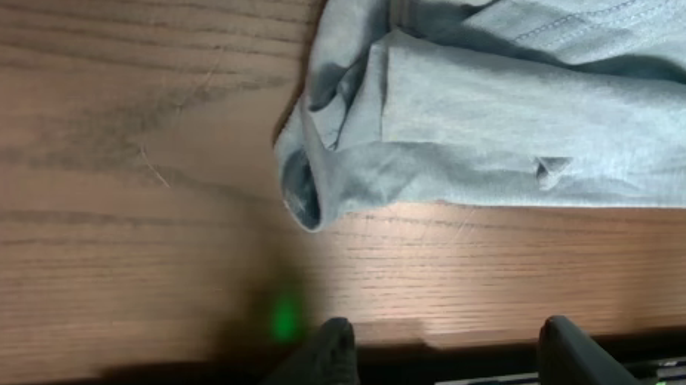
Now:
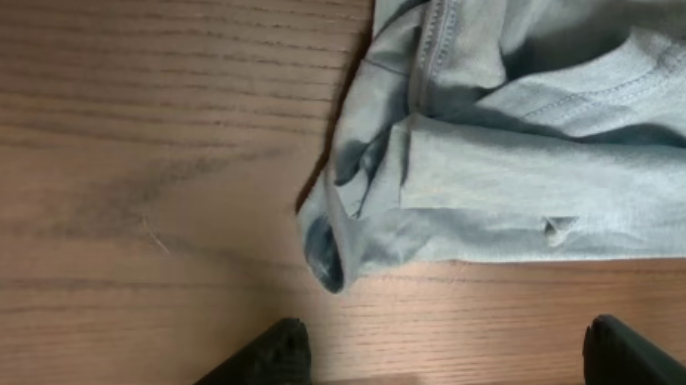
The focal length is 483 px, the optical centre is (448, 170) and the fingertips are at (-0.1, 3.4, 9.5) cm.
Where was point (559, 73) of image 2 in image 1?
out of view
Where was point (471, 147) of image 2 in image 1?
[456, 69]
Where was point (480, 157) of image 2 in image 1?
[466, 82]
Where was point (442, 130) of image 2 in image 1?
[424, 48]
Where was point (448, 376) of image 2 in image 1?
[453, 323]
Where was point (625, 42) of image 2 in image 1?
out of view
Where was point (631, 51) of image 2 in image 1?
out of view
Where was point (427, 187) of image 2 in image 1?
[408, 114]
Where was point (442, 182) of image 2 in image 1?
[424, 110]
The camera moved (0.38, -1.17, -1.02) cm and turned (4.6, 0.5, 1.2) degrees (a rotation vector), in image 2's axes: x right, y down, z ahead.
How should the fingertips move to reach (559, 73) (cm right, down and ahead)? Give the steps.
Same point in image 1: out of view, so can't triangulate
Depth: about 20.3 cm
Right of the camera = (x - centre x) * depth / focal length = (559 - 448) * 20.3 / 483 = 4.7 cm
Down from the camera = (y - centre y) * depth / focal length = (73 - 170) * 20.3 / 483 = -4.1 cm
Offset = (right, down, depth) - fingertips = (4.7, -4.1, 20.3) - (-0.1, 3.4, 9.5) = (4.8, -7.5, 10.8) cm
Between the fingers? no
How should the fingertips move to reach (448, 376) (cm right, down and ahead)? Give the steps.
Same point in image 1: (453, 323)
Lens distortion: small, but the shift is too small to rely on once the turn is undone
Depth: about 31.2 cm
Right of the camera = (x - centre x) * depth / focal length = (448 - 448) * 31.2 / 483 = 0.0 cm
Down from the camera = (y - centre y) * depth / focal length = (376 - 170) * 31.2 / 483 = 13.3 cm
Offset = (right, down, depth) - fingertips = (0.0, 13.3, 31.2) - (-0.1, 3.4, 9.5) = (0.1, 9.9, 21.7) cm
Between the fingers? no
